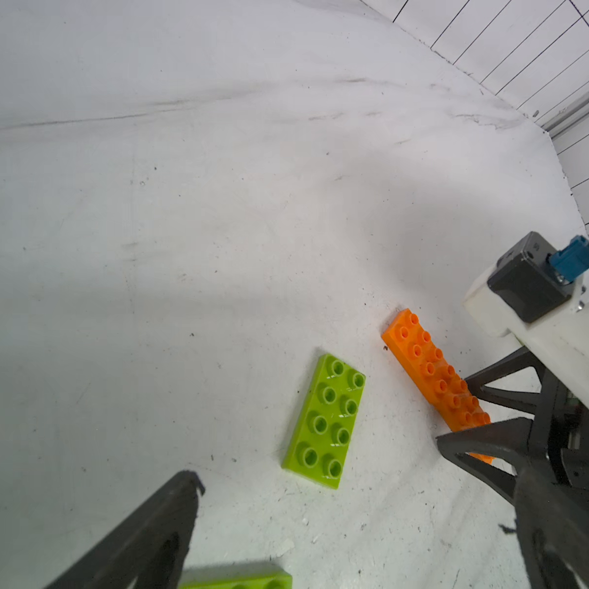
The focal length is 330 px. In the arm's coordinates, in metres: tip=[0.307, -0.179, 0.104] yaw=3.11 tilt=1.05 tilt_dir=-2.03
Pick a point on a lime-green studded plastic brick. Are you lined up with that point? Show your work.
Lime-green studded plastic brick: at (315, 459)
Going straight down, the gripper lands at: (236, 474)
Gap right in the picture ≈ 0.036 m
Gap up in the picture ≈ 0.006 m
Picture right, in the arm's axes = (cos(yaw), sin(yaw)) = (cos(3.11), sin(3.11)) = (-1.000, 0.032)
Picture up, in the arm's axes = (-sin(yaw), cos(yaw)) = (-0.032, -1.000)
Move = gap right × picture right + gap up × picture up = 0.036 × (-1.000, 0.032) + 0.006 × (-0.032, -1.000) = (-0.036, -0.005) m
New position = tip + move = (0.307, -0.179) + (-0.036, -0.005) = (0.271, -0.184) m
Distance to move = √((-0.036)² + (-0.005)²) = 0.036 m
Lined up (within 0.02 m)? 0.036 ≥ 0.02, so no
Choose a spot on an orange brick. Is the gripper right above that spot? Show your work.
Orange brick: at (442, 387)
Going straight down, the gripper lands at: (236, 474)
Gap right in the picture ≈ 0.145 m
Gap up in the picture ≈ 0.052 m
Picture right, in the arm's axes = (cos(yaw), sin(yaw)) = (cos(3.11), sin(3.11)) = (-1.000, 0.032)
Picture up, in the arm's axes = (-sin(yaw), cos(yaw)) = (-0.032, -1.000)
Move = gap right × picture right + gap up × picture up = 0.145 × (-1.000, 0.032) + 0.052 × (-0.032, -1.000) = (-0.147, -0.047) m
New position = tip + move = (0.307, -0.179) + (-0.147, -0.047) = (0.160, -0.226) m
Distance to move = √((-0.147)² + (-0.047)²) = 0.154 m
Lined up (within 0.02 m)? 0.154 ≥ 0.02, so no
